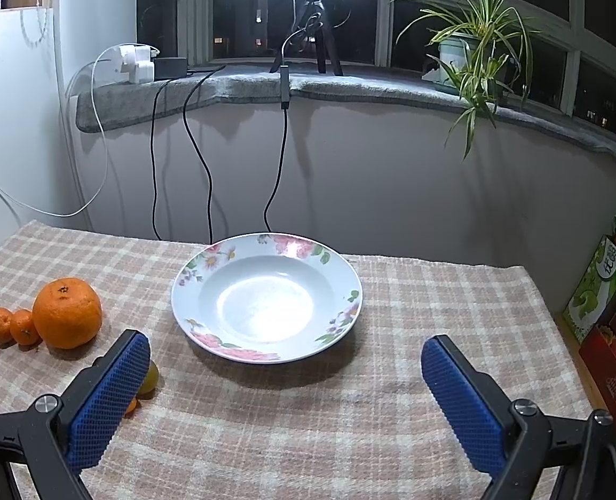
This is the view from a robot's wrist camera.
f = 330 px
Is the spot at [321, 225] less than 39 cm from the camera? Reply YES or NO.
=> NO
Camera distance of the spot at [94, 425]? [cm]
=> 6.1 cm
In this picture, how far from the camera is the spot at [344, 42]? [cm]
=> 106.1 cm
distance from camera to the spot at [101, 1]? [cm]
=> 46.7 cm
Who's closer to the camera, the spot at [248, 392] or the spot at [377, 147]?
=> the spot at [248, 392]
